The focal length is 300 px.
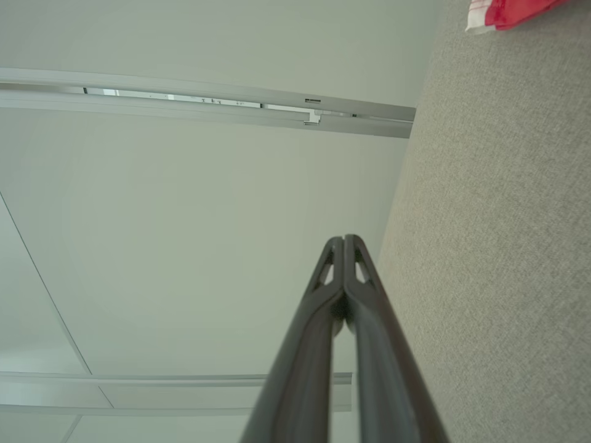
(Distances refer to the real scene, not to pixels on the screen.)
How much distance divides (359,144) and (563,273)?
596mm

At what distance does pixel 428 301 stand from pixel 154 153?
0.650 m

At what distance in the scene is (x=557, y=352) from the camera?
130 millimetres

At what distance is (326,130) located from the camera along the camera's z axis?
685 millimetres

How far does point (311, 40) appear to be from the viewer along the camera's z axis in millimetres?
605

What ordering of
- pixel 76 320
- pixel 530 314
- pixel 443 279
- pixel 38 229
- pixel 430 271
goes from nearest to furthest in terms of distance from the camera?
pixel 530 314
pixel 443 279
pixel 430 271
pixel 38 229
pixel 76 320

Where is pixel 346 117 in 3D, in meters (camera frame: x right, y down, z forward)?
(0.115, -0.232, 0.670)

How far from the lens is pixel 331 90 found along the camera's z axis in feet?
2.149

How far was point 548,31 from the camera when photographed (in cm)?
14.2

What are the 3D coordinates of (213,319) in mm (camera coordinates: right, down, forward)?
(-246, 298, 956)

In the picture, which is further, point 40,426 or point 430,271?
point 40,426

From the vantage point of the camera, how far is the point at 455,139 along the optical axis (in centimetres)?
24.2

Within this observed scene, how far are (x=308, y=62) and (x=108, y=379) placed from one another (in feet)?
3.916

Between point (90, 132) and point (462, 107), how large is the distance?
72.7cm

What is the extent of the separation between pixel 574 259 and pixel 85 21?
805mm

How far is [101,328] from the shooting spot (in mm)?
972

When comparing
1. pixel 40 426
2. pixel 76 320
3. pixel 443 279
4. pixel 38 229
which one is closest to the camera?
pixel 443 279

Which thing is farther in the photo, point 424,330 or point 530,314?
point 424,330

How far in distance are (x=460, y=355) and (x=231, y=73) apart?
64.2 centimetres

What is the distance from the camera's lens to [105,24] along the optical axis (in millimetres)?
595

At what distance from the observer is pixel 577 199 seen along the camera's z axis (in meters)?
0.123

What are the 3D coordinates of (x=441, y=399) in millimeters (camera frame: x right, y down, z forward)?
(123, 150, 241)
